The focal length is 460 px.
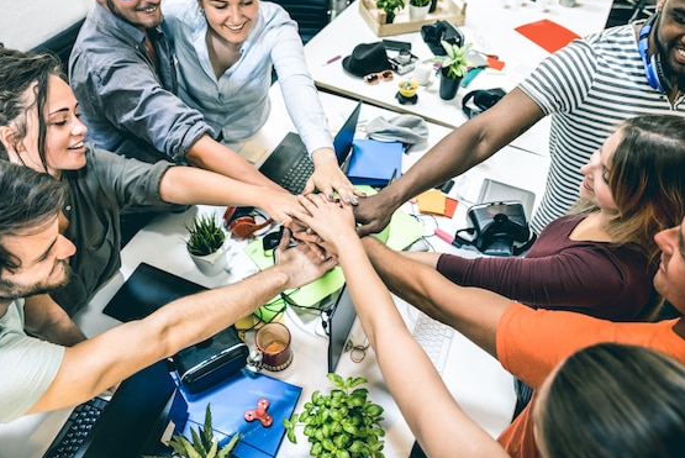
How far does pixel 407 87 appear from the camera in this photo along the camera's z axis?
2392 millimetres

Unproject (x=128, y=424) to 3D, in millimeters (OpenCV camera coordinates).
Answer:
(-485, 443, 1050)

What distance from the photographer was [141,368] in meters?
1.11

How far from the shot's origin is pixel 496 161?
2.11 metres

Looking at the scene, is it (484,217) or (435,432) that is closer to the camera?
(435,432)

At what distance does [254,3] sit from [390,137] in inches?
31.9

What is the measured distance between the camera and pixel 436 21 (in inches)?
115

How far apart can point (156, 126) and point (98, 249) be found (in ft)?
1.49

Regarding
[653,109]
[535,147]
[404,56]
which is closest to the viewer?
[653,109]

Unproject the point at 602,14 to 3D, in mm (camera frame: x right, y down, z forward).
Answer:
(1713, -1413, 3080)

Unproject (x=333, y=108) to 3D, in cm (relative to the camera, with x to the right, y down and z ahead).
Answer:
(-5, -63, 240)

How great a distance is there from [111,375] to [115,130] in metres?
1.06

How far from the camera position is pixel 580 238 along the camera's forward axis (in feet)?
4.25

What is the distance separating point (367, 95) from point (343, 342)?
1.46 meters

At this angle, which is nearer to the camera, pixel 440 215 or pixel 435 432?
pixel 435 432

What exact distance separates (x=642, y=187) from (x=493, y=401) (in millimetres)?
713

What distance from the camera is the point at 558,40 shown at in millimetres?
2842

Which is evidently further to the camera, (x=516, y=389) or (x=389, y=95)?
(x=389, y=95)

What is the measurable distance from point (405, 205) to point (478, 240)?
0.33 metres

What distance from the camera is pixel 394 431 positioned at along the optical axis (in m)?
1.30

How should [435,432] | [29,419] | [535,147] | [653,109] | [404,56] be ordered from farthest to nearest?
[404,56] > [535,147] > [653,109] > [29,419] > [435,432]

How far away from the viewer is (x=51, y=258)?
1.08 metres

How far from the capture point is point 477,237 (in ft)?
5.70
